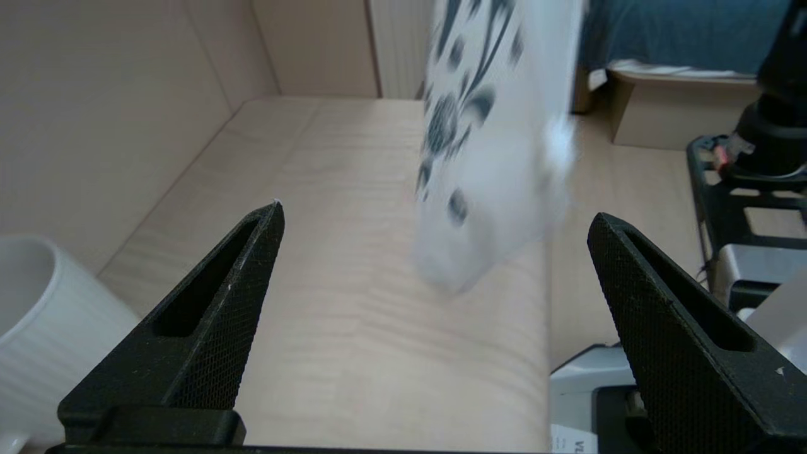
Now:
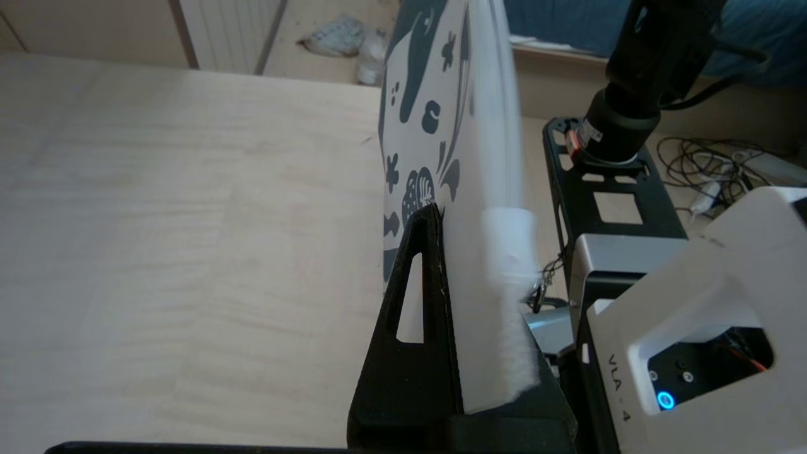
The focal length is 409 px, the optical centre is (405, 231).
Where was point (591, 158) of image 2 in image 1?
[741, 172]
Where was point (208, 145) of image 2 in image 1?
[390, 147]
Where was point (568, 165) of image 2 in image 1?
[715, 180]
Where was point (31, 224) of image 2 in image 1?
[285, 193]
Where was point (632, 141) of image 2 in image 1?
[793, 153]
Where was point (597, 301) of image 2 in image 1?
[743, 310]
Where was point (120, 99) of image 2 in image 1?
[334, 119]
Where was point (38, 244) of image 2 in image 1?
[288, 204]
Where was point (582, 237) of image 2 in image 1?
[728, 247]
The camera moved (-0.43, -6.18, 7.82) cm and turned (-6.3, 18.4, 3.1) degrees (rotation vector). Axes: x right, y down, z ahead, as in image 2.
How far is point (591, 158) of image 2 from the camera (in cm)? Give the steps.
Same point in image 1: (741, 172)
Lens distortion: small
Without the rotation = (741, 172) rotated by (6.3, -18.4, -3.1) degrees = (563, 127)
Parallax in y = 127 - 158 = -31 px
Pixels from centre = 127 - 231 = -104 px
Depth = (focal length × move down - pixels from centre × move ahead) / parallax = (409 × (-6.18) - (-104) × 7.82) / (-31) = (-2527.62 - (-813.28)) / (-31) = -1714.34 / (-31) = 55.3 cm
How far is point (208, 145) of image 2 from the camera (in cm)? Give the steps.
Same point in image 1: (390, 147)
Lens distortion: small
Without the rotation = (390, 147) rotated by (6.3, -18.4, -3.1) degrees = (243, 96)
Parallax in y = 96 - 145 = -49 px
Pixels from centre = 96 - 231 = -135 px
Depth = (focal length × move down - pixels from centre × move ahead) / parallax = (409 × (-6.18) - (-135) × 7.82) / (-49) = (-2527.62 - (-1055.7)) / (-49) = -1471.92 / (-49) = 30.0 cm
